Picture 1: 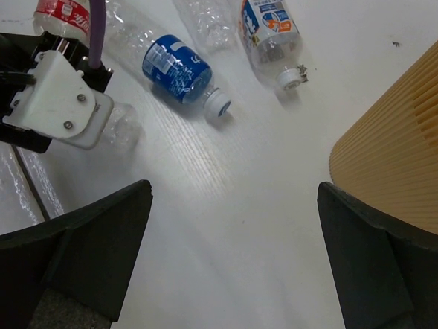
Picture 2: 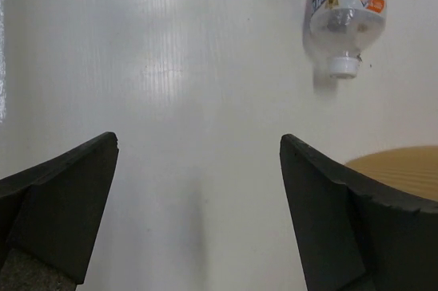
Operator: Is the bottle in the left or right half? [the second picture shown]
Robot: Right
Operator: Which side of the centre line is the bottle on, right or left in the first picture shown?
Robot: Left
